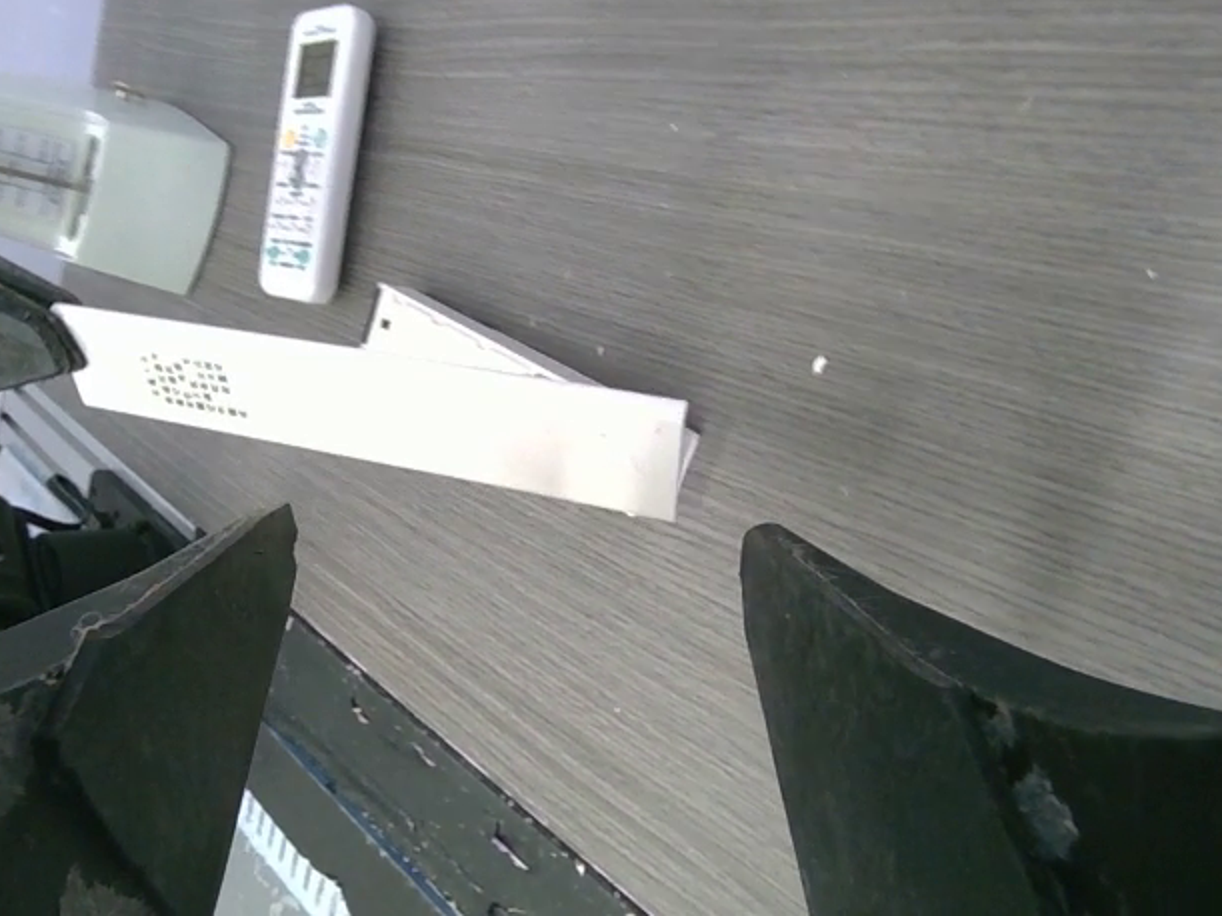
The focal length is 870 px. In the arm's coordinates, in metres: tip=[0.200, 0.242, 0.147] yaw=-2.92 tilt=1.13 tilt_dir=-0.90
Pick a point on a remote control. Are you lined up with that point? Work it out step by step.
Remote control: pixel (329, 65)
Going straight down, the gripper lands at: (636, 532)
Offset right in the image ≈ -0.214 m
Offset up in the image ≈ 0.199 m
Image right, in the arm's axes = (cos(yaw), sin(yaw)) = (cos(-2.92), sin(-2.92)) = (-0.976, -0.220)
Image up, in the arm's axes = (-sin(yaw), cos(yaw)) = (0.220, -0.976)
Move = offset right × image right + offset up × image up = -0.214 × (-0.976, -0.220) + 0.199 × (0.220, -0.976) = (0.253, -0.147) m
New position = tip + move = (0.200, 0.242) + (0.253, -0.147) = (0.453, 0.095) m
Length of the move = √(0.253² + (-0.147)²) = 0.293 m
Lined up (within 0.02 m)? 0.293 ≥ 0.02, so no
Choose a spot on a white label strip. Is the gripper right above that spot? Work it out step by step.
White label strip: pixel (565, 441)
Going straight down, the gripper lands at: (636, 532)
Offset right in the image ≈ -0.007 m
Offset up in the image ≈ 0.018 m
Image right, in the arm's axes = (cos(yaw), sin(yaw)) = (cos(-2.92), sin(-2.92)) = (-0.976, -0.220)
Image up, in the arm's axes = (-sin(yaw), cos(yaw)) = (0.220, -0.976)
Move = offset right × image right + offset up × image up = -0.007 × (-0.976, -0.220) + 0.018 × (0.220, -0.976) = (0.011, -0.016) m
New position = tip + move = (0.200, 0.242) + (0.011, -0.016) = (0.211, 0.226) m
Length of the move = √(0.011² + (-0.016)²) = 0.019 m
Lined up (within 0.02 m)? 0.019 < 0.02, so yes
